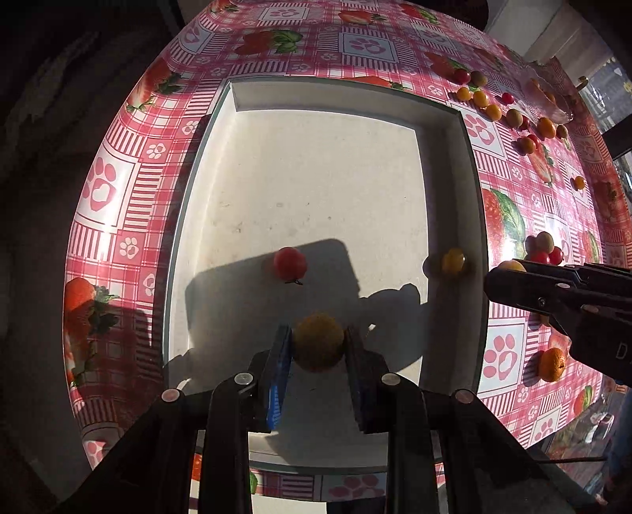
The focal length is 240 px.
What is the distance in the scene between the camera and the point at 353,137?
18.8 centimetres

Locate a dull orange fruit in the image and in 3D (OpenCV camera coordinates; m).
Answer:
(318,342), at (0.000, 0.033, 0.107)

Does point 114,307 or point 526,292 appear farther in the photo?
point 114,307

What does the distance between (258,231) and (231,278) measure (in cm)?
4.0

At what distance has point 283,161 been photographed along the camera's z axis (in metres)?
0.181

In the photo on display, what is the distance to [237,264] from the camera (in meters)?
0.168

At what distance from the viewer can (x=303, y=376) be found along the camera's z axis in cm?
15.9

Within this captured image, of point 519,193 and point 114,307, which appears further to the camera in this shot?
point 519,193

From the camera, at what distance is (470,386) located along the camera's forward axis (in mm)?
139

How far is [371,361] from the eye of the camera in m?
0.092

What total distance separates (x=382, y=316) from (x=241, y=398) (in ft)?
0.397

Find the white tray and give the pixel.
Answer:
[450,119]

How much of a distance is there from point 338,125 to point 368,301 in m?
0.152

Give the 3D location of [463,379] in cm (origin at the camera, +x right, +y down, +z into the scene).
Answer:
(11.1, 8.3, 14.8)

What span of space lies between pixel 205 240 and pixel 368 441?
0.200 meters

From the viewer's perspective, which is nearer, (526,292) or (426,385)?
(526,292)

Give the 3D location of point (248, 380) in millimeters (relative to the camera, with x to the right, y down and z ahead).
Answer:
(-24, 39, 77)

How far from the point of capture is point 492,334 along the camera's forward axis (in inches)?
6.78

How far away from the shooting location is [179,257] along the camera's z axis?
141 millimetres
